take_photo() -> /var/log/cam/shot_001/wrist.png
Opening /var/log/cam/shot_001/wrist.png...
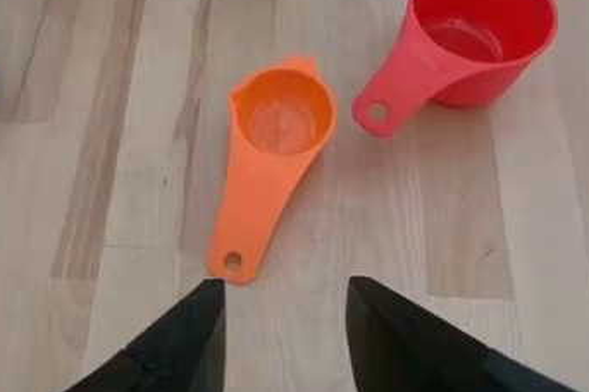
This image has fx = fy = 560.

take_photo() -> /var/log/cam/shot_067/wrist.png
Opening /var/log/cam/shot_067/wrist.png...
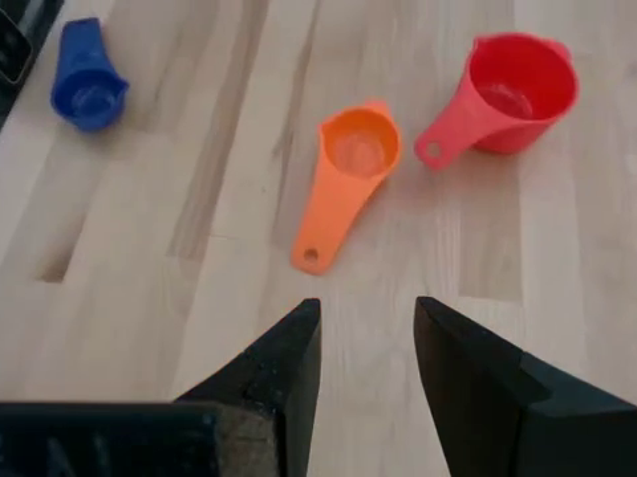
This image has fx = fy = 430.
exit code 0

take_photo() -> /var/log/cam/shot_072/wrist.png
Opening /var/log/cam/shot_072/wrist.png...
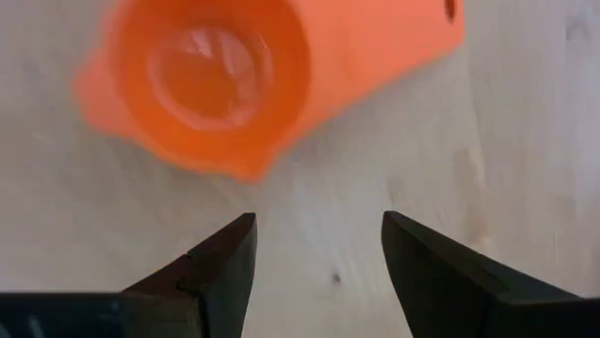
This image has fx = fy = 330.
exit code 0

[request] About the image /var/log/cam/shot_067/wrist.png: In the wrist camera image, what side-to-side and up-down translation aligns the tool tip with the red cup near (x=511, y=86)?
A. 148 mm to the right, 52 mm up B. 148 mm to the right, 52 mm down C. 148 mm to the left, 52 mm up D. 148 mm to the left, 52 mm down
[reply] A
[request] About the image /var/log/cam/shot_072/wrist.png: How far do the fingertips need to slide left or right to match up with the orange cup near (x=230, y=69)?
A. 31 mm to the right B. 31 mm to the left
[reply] B
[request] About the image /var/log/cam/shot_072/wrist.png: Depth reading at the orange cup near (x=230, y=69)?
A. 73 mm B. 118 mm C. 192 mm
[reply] B
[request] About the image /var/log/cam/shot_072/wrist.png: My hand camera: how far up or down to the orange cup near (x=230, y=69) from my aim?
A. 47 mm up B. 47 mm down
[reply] A
